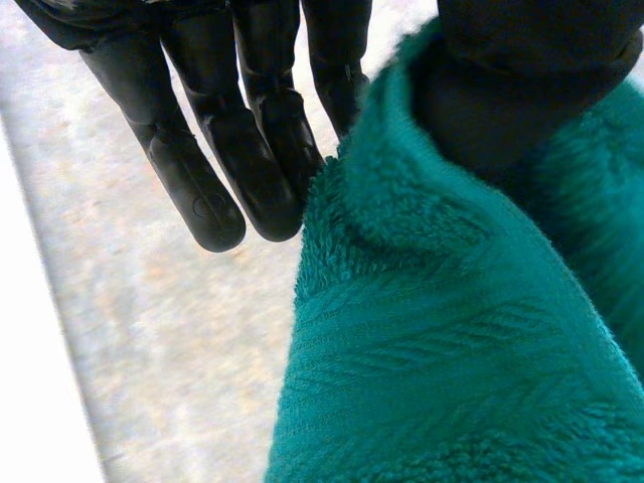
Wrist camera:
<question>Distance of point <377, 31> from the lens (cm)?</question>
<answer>About 74.8 centimetres.</answer>
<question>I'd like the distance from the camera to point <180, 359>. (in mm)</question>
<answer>I'd estimate 680 millimetres.</answer>
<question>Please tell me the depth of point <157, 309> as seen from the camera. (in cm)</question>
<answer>68.2 centimetres.</answer>
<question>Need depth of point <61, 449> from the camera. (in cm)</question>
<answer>I'd estimate 61.5 centimetres.</answer>
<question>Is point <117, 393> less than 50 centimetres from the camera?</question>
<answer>No.</answer>
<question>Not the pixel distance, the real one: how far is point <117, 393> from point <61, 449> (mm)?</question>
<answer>Estimated: 104 millimetres.</answer>
